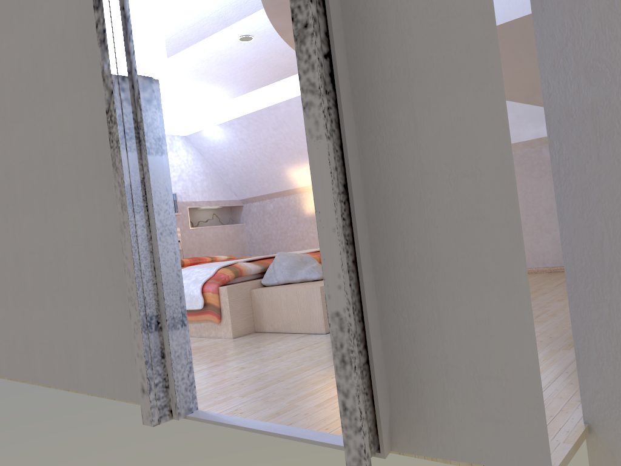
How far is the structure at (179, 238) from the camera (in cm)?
704.4
